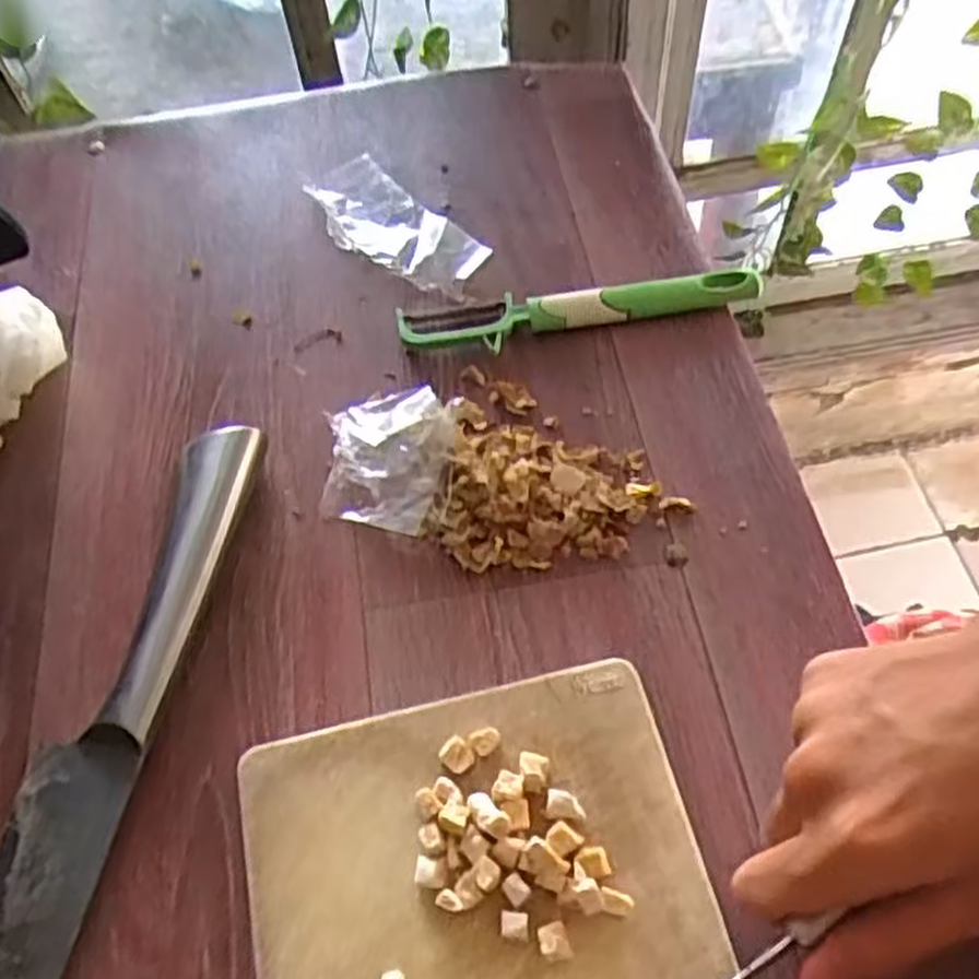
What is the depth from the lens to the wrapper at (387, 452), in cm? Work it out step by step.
Edges: (409, 389), (409, 536)
Actual size across the view ≈ 6.4 cm
Size in pixels = 536 - 389 = 147 px
Focal length ≈ 870 px
Depth = focal length * actual size / size in pixels = 870 * 6.4 / 147 = 37.9 cm
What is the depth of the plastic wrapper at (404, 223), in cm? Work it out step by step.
Edges: (309, 183), (462, 299)
Actual size across the view ≈ 10.0 cm
Size in pixels = sqrt((462 - 309)^2 + (299 - 183)^2) = 192 px
Depth = focal length * actual size / size in pixels = 870 * 10.0 / 192 = 45.3 cm
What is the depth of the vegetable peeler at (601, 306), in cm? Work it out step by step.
Edges: (400, 339), (763, 278)
Actual size across the view ≈ 17.5 cm
Size in pixels = sqrt((763 - 400)^2 + (339 - 278)^2) = 368 px
Depth = focal length * actual size / size in pixels = 870 * 17.5 / 368 = 41.4 cm
